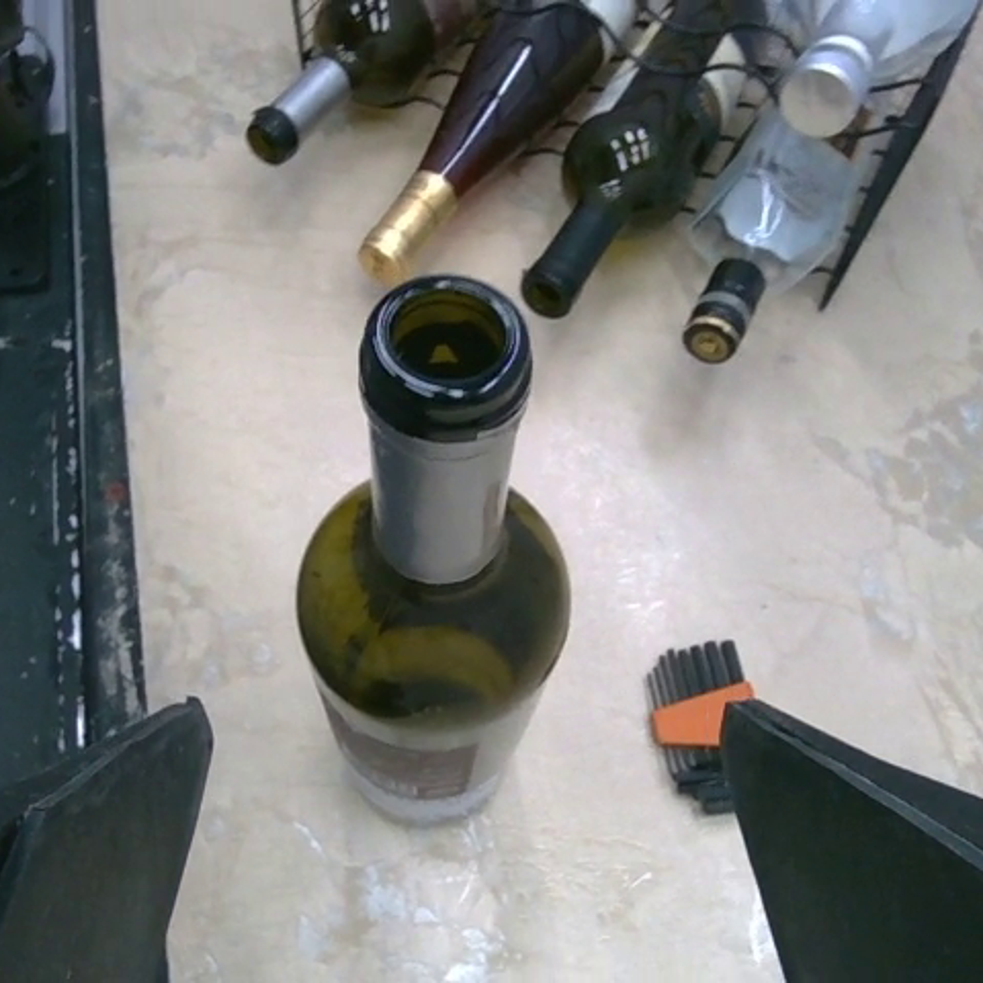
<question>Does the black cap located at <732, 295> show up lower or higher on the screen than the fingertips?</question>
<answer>Higher.</answer>
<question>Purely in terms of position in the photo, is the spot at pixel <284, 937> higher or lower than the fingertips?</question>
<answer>Lower.</answer>
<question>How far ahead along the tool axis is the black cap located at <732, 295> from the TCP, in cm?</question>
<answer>31.3 cm.</answer>
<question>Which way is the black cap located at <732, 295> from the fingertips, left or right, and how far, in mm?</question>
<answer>Right by 133 mm.</answer>
